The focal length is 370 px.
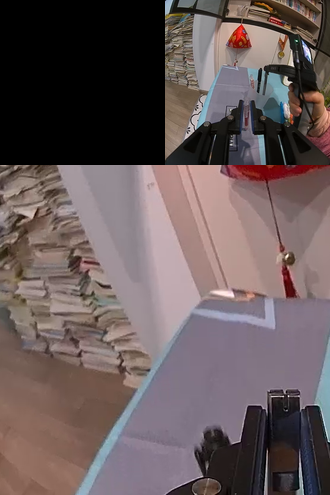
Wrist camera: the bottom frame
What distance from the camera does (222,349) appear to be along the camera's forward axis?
363mm

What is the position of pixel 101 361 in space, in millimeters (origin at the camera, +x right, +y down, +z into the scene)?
(-225, 108, 1278)

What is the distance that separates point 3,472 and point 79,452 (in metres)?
0.352

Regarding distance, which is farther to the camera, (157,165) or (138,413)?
(157,165)

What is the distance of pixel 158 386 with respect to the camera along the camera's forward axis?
0.358 m

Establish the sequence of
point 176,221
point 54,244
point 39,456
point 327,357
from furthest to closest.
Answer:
1. point 39,456
2. point 54,244
3. point 176,221
4. point 327,357

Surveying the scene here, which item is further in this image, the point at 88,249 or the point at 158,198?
the point at 88,249

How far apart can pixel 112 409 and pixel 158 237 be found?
2.248 ft

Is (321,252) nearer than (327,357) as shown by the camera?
No

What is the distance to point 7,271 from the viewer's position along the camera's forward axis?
1301 mm

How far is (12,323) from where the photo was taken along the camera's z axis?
169.4cm

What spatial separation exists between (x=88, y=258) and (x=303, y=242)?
23.09 inches

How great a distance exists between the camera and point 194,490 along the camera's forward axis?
80 millimetres

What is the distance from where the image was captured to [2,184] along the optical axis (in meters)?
0.964

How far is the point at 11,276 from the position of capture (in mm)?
1312

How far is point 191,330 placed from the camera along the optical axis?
40.8 centimetres

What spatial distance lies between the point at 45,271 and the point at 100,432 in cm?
51.9

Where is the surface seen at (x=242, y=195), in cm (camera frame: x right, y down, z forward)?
(11.6, -21.6, 54.9)

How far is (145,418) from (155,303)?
0.444 metres

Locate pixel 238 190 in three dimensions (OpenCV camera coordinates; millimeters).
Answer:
(109, -223, 548)

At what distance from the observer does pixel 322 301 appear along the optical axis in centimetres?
35.6

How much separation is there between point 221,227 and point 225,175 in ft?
0.327

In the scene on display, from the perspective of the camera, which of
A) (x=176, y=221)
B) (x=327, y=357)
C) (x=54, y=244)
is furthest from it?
(x=54, y=244)
